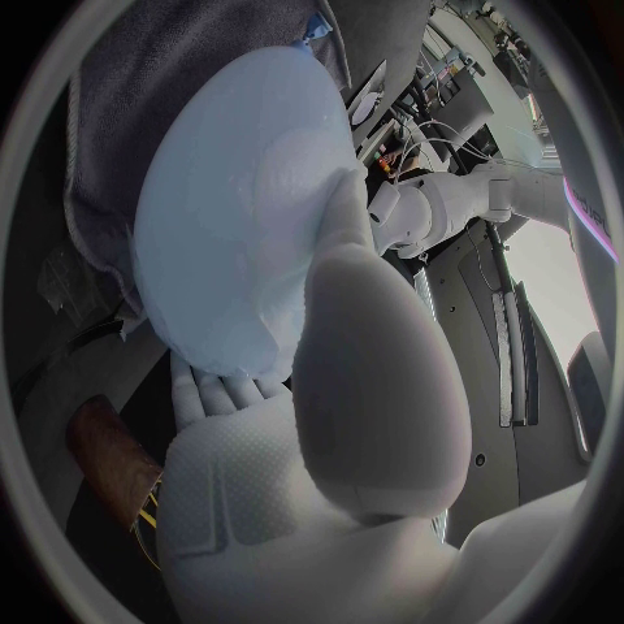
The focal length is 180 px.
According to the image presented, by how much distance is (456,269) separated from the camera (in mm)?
1837

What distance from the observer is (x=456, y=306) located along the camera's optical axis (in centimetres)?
161.5

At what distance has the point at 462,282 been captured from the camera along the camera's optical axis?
5.485ft

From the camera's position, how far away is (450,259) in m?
2.036

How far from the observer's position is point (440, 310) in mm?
1839

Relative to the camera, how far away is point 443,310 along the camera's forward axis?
5.838 ft

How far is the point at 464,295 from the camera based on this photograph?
1563mm

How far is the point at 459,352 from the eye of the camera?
134.1cm

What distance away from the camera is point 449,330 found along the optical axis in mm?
1580

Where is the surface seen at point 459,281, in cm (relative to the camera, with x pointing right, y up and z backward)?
(193.7, 30.6, -171.7)
